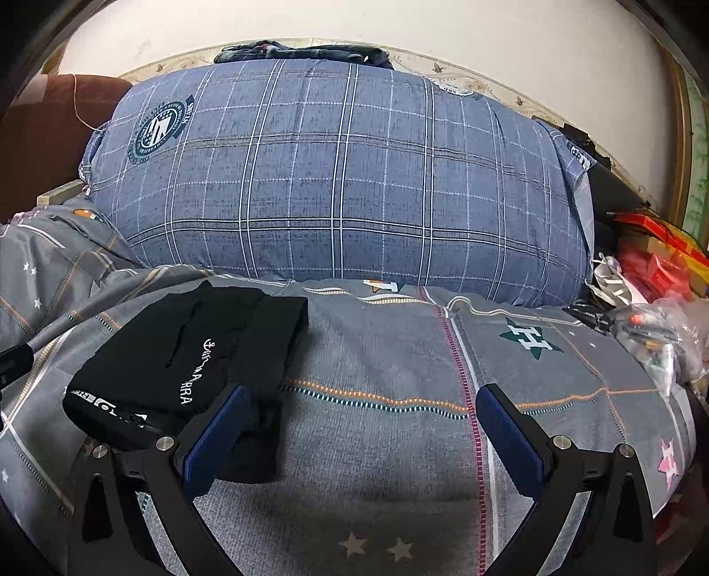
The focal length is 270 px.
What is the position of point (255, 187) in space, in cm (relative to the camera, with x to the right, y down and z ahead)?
(-17.6, -19.7, 40.1)

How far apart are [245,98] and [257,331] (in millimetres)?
458

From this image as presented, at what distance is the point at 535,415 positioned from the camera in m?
0.21

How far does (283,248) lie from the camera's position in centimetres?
43.6

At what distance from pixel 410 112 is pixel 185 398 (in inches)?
21.21

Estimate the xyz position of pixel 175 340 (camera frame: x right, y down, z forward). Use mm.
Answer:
(-141, 27, 172)

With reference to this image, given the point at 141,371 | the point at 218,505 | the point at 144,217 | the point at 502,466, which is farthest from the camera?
the point at 144,217

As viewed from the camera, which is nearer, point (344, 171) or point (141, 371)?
point (141, 371)

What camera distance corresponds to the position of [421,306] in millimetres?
376

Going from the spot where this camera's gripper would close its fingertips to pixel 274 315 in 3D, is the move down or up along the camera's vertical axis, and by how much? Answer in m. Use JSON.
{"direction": "up", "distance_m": 0.028}

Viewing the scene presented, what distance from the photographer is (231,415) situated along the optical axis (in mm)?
90

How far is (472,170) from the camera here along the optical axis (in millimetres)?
441

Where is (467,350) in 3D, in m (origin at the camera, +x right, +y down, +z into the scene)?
(0.120, 0.051, 0.289)

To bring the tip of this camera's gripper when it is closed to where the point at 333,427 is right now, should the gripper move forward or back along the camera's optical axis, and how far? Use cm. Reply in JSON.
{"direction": "forward", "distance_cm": 5.7}

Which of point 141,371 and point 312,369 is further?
point 312,369

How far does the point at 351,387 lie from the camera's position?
8.89 inches

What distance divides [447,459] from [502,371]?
0.14 metres

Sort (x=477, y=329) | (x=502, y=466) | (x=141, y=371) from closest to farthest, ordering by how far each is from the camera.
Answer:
(x=141, y=371)
(x=502, y=466)
(x=477, y=329)

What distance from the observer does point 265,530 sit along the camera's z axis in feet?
0.37

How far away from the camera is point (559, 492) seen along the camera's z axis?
0.142 ft

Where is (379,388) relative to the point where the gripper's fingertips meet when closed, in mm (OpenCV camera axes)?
(15, 36, 99)

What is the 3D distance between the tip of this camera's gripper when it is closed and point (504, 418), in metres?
0.07

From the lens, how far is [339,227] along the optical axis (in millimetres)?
434

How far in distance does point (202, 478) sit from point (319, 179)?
0.44m

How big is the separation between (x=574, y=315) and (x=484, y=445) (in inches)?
17.97

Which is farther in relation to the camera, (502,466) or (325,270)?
(325,270)

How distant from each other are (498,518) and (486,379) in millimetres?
147
